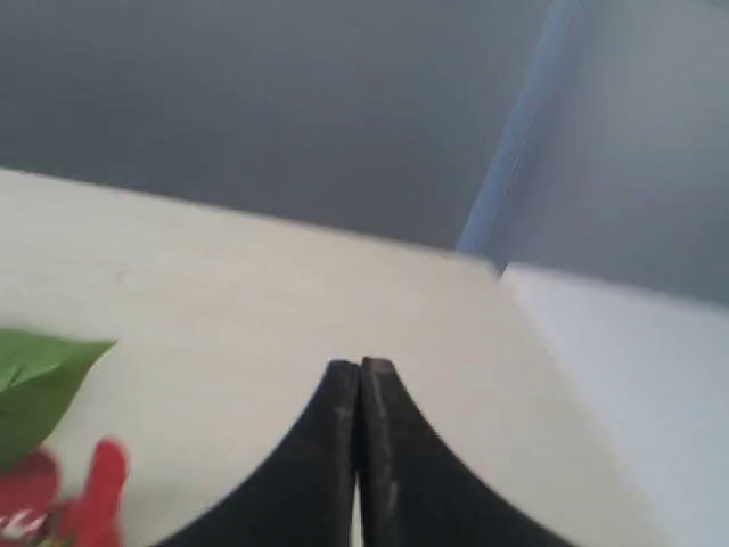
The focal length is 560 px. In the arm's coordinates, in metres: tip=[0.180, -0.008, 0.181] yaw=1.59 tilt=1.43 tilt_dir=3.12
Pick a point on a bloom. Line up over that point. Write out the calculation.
Bloom: at (70, 506)
Going straight down, the gripper lands: below the image
Error right in the image ≈ -0.102 m
Error up in the image ≈ 0.115 m
Image right, in the arm's axes = (cos(yaw), sin(yaw)) = (cos(1.59), sin(1.59)) = (-0.019, 1.000)
Image up, in the arm's axes = (-sin(yaw), cos(yaw)) = (-1.000, -0.019)
Move = error right · image right + error up · image up = -0.102 · (-0.019, 1.000) + 0.115 · (-1.000, -0.019) = (-0.113, -0.104) m
New position = tip + move = (0.180, -0.008) + (-0.113, -0.104) = (0.067, -0.112) m
Distance to move = √((-0.113)² + (-0.104)²) = 0.154 m
Lined up before moving (within 0.02 m)? 0.154 ≥ 0.02, so no
